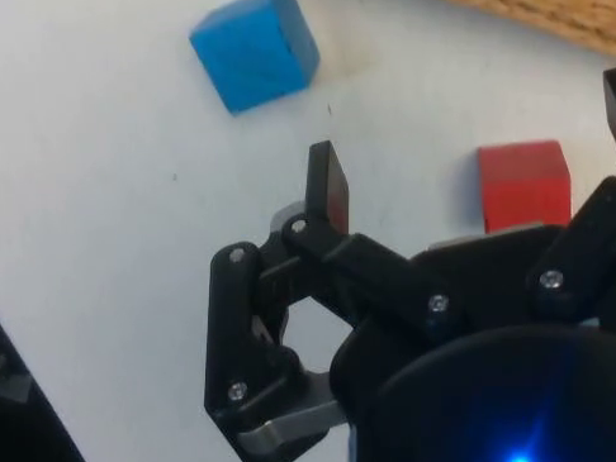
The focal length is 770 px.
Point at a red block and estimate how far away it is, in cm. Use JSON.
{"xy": [525, 184], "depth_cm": 43.0}
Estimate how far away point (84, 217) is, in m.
0.521
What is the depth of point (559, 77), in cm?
44.8
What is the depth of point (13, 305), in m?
0.564
